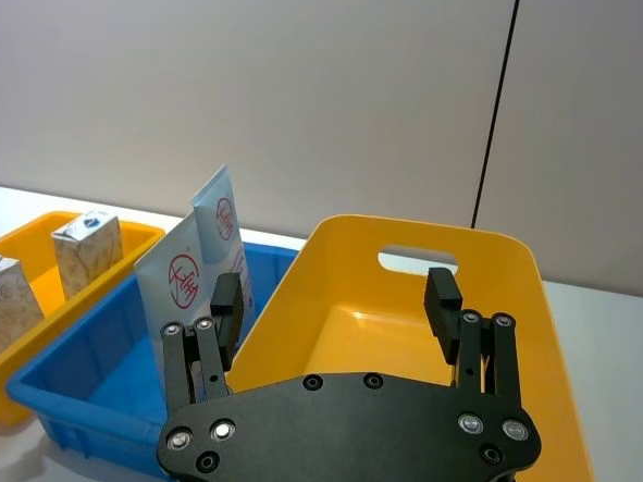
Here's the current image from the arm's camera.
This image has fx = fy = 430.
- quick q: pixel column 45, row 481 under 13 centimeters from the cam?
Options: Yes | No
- No
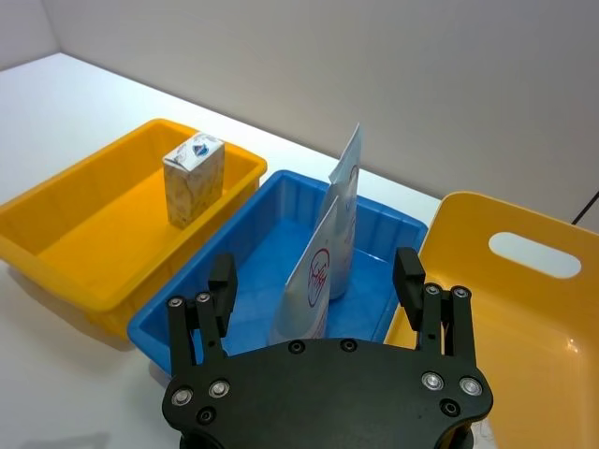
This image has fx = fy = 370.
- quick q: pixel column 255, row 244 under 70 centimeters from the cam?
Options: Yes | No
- Yes
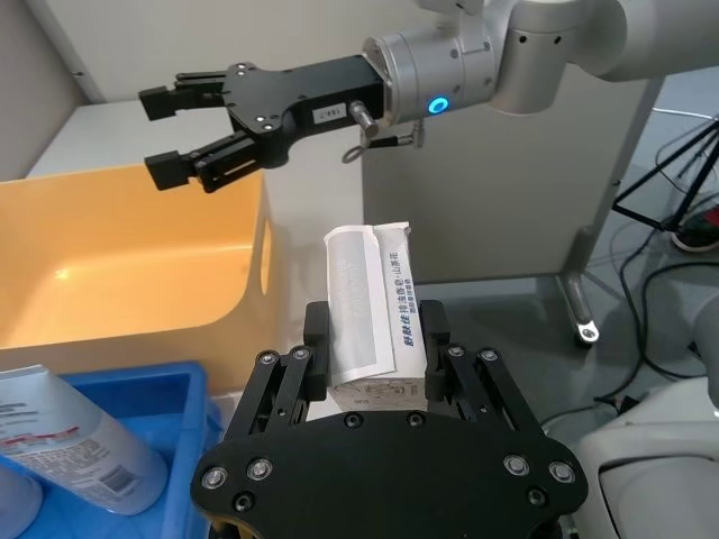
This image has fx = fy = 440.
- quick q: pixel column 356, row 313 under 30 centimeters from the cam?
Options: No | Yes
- Yes
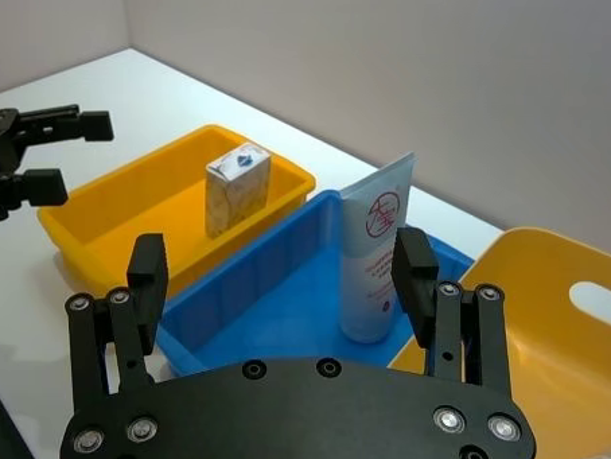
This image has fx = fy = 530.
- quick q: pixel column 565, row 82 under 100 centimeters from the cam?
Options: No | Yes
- Yes
